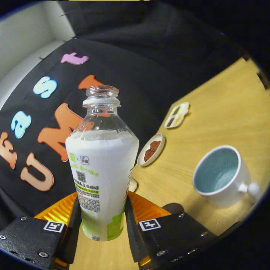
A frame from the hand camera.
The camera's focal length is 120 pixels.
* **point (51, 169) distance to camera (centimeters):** 61.9
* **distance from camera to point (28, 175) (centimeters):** 57.8
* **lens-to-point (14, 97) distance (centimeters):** 64.6
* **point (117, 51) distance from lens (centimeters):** 83.7
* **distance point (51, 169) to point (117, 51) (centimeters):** 119.6
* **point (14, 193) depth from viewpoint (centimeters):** 50.9
